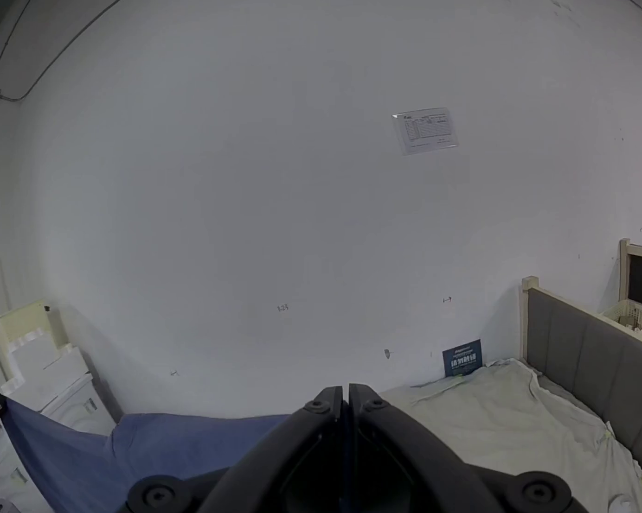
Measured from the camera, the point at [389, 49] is 0.790 m away.
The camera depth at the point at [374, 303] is 0.929 m.
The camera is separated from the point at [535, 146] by 0.785 m.
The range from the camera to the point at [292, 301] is 0.953 m.
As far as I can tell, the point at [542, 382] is 0.611 m from the camera.
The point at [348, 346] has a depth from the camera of 0.956 m.
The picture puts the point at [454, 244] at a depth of 0.877 m.
